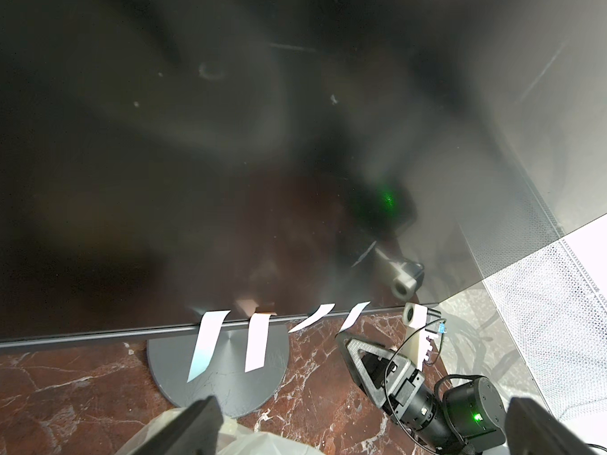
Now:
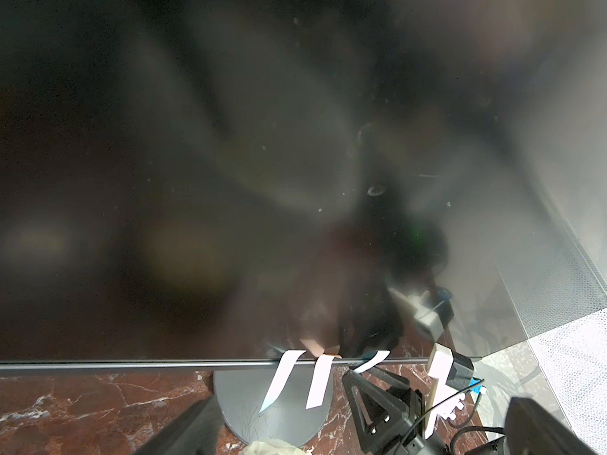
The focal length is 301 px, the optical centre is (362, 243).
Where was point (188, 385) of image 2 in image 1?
[117, 361]
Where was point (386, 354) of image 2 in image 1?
[330, 307]
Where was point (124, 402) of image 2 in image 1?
[34, 386]
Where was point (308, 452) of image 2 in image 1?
[264, 415]
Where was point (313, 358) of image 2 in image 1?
[245, 318]
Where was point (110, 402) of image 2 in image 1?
[16, 388]
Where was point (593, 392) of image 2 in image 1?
[546, 330]
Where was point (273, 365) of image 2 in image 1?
[193, 328]
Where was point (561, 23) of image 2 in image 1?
out of view
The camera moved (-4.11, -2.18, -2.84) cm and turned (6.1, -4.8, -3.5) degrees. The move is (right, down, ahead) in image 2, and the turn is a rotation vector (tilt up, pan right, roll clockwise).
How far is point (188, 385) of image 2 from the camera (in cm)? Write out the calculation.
Same point in image 1: (117, 361)
Lens distortion: small, but non-square pixels can throw off triangulation
Estimated depth ≈ 39.1 cm
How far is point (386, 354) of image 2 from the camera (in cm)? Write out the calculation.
Same point in image 1: (330, 307)
Lens distortion: small, but non-square pixels can throw off triangulation
Estimated depth ≈ 35.6 cm
